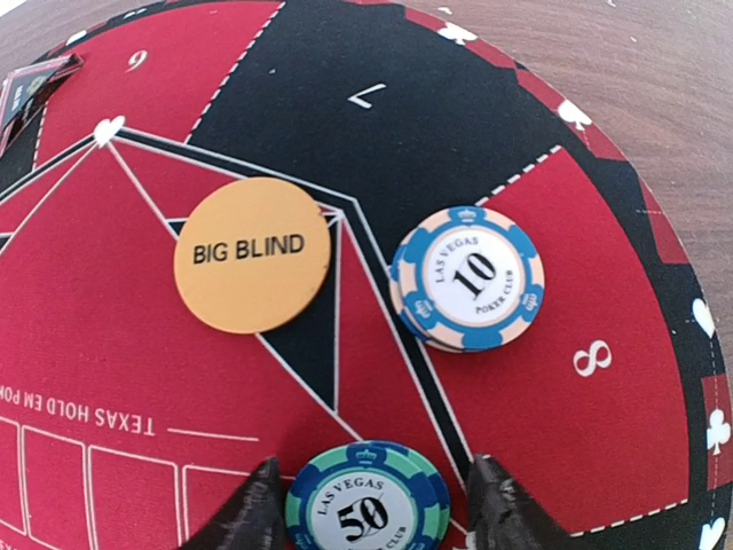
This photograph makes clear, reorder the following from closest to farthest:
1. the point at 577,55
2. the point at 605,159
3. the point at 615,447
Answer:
1. the point at 615,447
2. the point at 605,159
3. the point at 577,55

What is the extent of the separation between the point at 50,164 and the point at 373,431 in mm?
173

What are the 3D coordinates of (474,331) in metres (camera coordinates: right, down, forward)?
(0.026, 0.015, 0.096)

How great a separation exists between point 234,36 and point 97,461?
17.6cm

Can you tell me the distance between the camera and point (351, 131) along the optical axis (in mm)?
126

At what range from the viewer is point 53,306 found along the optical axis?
4.28 inches

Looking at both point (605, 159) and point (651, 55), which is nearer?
point (605, 159)

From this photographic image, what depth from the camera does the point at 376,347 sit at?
10.5 centimetres

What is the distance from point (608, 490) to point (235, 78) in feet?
0.644

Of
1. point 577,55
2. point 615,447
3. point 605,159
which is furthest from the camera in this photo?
point 577,55

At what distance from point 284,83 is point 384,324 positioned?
0.097 metres

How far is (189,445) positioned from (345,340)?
56 millimetres

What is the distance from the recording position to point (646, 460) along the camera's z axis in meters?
0.092

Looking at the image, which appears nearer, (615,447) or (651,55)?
(615,447)

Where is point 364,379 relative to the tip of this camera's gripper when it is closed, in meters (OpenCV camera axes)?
(-0.004, -0.025, 0.010)

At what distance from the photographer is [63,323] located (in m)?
0.107

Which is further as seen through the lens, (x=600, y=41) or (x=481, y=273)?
(x=600, y=41)

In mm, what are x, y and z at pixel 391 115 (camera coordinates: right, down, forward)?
(7, -54, 127)

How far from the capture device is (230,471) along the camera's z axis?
9.4 cm

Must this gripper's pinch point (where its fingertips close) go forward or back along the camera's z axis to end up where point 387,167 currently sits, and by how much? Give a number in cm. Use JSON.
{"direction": "forward", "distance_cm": 2.9}

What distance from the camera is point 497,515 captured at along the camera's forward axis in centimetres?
7.0

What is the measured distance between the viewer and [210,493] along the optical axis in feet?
0.303

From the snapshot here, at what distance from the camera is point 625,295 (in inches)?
4.23

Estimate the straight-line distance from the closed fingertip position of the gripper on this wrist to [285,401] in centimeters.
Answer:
3.3

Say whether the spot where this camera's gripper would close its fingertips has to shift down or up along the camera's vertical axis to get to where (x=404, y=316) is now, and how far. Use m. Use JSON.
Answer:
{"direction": "up", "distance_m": 0.043}

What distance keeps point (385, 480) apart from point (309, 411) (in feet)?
0.090

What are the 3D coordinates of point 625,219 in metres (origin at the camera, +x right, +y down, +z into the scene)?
(0.089, -0.018, 0.115)
